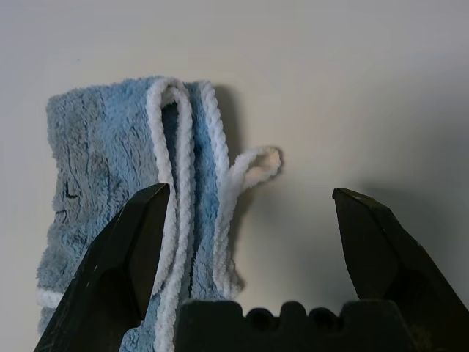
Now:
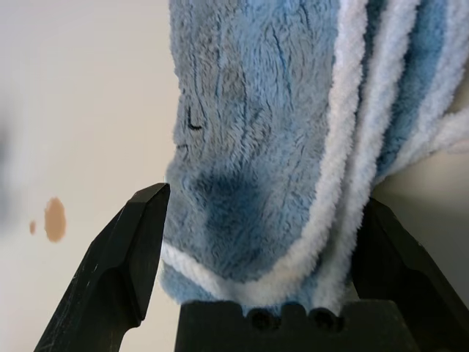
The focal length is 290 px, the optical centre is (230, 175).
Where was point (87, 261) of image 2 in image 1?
on the gripper
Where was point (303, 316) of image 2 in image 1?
on the gripper
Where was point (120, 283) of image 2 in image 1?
on the gripper
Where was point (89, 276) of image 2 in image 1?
on the gripper
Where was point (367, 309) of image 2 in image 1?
on the gripper
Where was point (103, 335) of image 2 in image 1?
on the gripper
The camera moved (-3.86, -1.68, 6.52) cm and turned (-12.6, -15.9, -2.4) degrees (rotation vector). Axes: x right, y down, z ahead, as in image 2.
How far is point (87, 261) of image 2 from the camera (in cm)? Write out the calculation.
Match in image 1: it moves with the camera, so can't triangulate
Depth by eye: about 7.6 cm
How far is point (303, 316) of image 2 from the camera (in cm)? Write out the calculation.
Match in image 1: it moves with the camera, so can't triangulate
Depth by eye: about 6.1 cm
